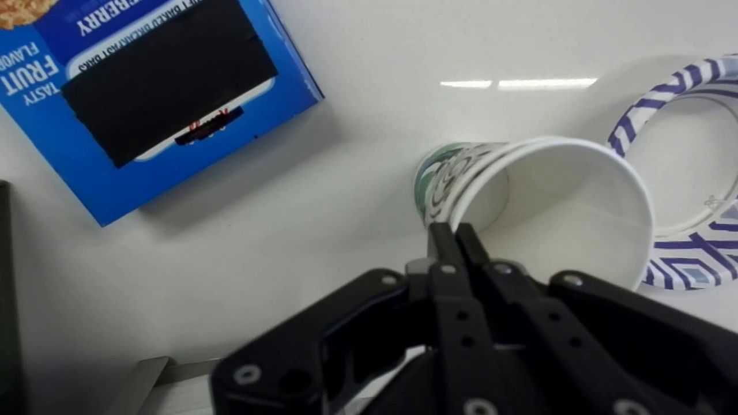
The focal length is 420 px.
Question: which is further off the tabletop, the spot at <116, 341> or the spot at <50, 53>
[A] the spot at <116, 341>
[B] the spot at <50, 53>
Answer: B

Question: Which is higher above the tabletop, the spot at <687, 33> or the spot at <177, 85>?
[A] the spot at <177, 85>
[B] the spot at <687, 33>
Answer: A

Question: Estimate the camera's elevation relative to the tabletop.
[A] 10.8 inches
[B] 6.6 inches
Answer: A

